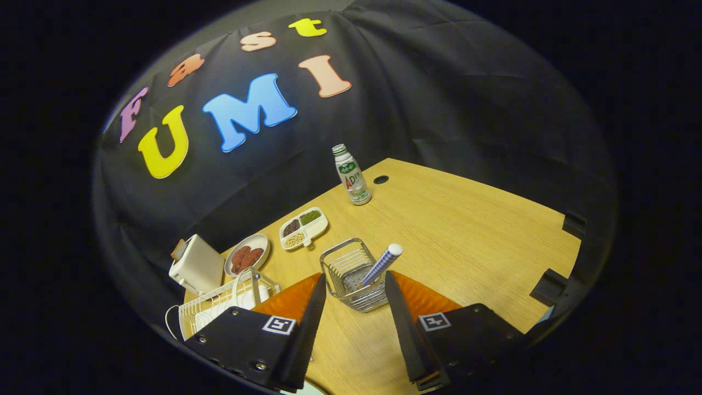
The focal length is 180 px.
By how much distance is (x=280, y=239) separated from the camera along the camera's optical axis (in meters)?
0.49

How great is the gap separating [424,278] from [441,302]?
0.589ft

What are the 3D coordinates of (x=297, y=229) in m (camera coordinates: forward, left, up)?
(0.510, 0.175, -0.085)

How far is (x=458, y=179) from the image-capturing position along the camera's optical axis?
1.449ft

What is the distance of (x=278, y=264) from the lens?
418 millimetres

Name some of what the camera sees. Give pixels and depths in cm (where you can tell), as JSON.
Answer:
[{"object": "spoon", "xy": [382, 264], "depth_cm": 14.0}, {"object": "bottle", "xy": [351, 175], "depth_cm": 46.2}, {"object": "wooden table", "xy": [466, 230], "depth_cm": 28.7}, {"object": "plate", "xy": [240, 300], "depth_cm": 32.2}, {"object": "divided tray", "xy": [304, 227], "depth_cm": 50.0}, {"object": "white toaster", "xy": [196, 266]}]

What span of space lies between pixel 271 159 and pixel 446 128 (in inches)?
31.48

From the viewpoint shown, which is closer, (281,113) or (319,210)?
(319,210)

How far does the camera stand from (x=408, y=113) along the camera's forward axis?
0.78 m

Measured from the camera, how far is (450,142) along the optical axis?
0.72m

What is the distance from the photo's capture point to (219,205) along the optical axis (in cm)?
62.6

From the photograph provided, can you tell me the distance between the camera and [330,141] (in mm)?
758

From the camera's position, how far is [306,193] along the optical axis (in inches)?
31.43

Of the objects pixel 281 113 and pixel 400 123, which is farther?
pixel 400 123

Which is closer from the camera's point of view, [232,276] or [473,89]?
[232,276]

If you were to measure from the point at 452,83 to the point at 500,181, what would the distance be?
1.777ft

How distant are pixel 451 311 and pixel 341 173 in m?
0.43

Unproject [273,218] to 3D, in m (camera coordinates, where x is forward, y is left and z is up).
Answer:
(0.765, 0.379, -0.071)
